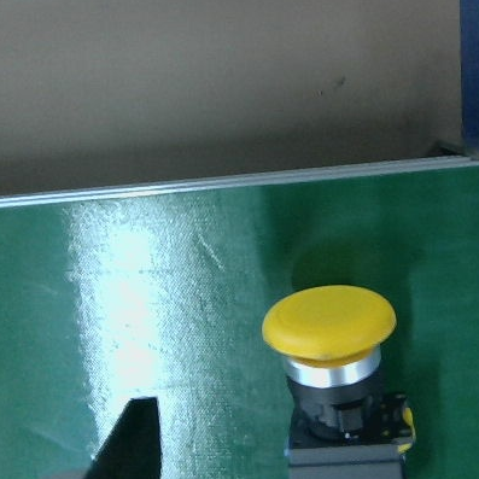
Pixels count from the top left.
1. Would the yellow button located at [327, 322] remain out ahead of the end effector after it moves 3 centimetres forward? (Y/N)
N
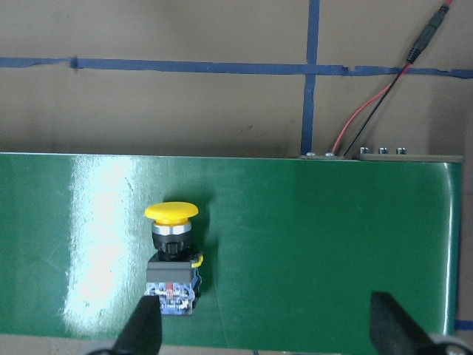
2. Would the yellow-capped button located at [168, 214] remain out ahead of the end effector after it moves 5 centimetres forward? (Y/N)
Y
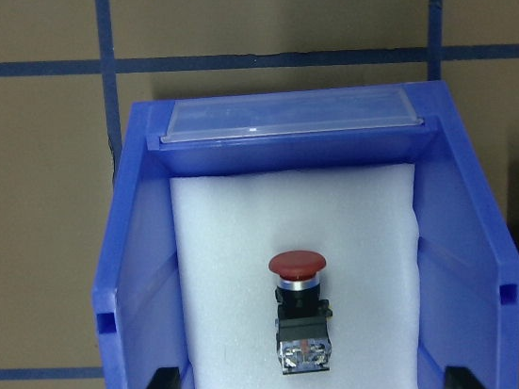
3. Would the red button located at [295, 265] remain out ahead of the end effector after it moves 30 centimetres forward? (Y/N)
N
